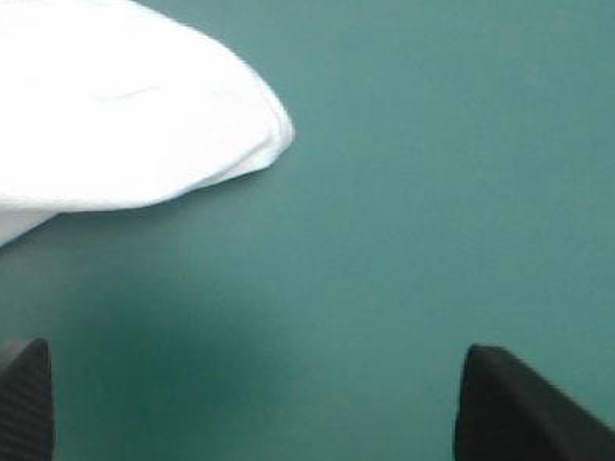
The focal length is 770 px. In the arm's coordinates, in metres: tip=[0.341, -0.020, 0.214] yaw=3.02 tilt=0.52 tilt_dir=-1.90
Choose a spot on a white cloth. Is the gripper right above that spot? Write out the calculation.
White cloth: pixel (52, 98)
Where the gripper would land: (204, 351)
Error right in the picture ≈ -0.049 m
Error up in the picture ≈ 0.075 m
Picture right, in the arm's axes = (cos(yaw), sin(yaw)) = (cos(3.02), sin(3.02)) = (-0.993, 0.121)
Picture up, in the arm's axes = (-sin(yaw), cos(yaw)) = (-0.121, -0.993)
Move = error right × picture right + error up × picture up = -0.049 × (-0.993, 0.121) + 0.075 × (-0.121, -0.993) = (0.040, -0.080) m
Target = tip + move = (0.341, -0.020) + (0.040, -0.080) = (0.381, -0.100) m
Length of the move = √(0.040² + (-0.080)²) = 0.089 m
Lined up (within 0.02 m)? 0.089 ≥ 0.02, so no
